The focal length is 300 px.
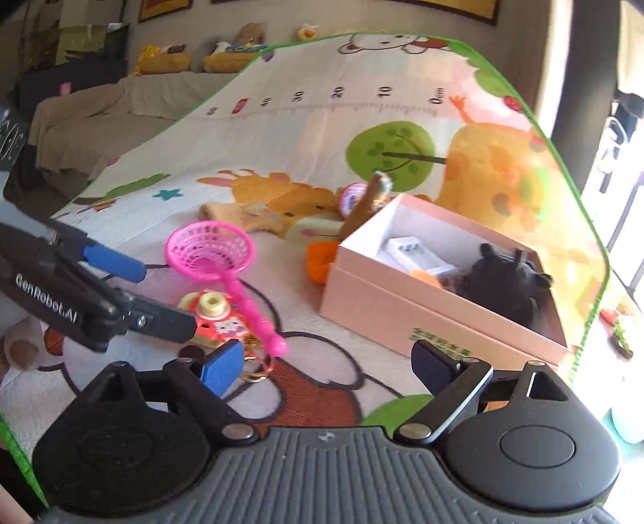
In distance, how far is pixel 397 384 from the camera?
0.21m

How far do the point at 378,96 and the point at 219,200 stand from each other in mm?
365

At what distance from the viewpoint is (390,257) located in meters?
0.35

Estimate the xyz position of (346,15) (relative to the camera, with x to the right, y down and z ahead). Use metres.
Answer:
(0.095, -1.196, 1.023)

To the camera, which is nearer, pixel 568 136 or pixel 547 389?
pixel 547 389

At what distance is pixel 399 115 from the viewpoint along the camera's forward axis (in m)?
0.49

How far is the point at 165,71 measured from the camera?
53.16 inches

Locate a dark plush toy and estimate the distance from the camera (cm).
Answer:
[503,278], 25.0 cm

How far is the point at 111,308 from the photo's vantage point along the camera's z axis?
10.7 centimetres

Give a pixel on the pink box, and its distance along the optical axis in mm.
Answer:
(403, 306), 210 mm

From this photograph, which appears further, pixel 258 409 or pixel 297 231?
pixel 297 231

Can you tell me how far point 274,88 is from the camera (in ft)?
2.11

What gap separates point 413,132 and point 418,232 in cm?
22.3

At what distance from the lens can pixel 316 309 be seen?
0.848 ft

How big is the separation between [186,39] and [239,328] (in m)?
2.06

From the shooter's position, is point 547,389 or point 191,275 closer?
point 547,389

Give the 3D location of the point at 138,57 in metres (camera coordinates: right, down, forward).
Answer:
(-1.420, -1.622, 1.494)

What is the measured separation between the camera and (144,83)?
138.8 cm

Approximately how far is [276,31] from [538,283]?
1613 millimetres
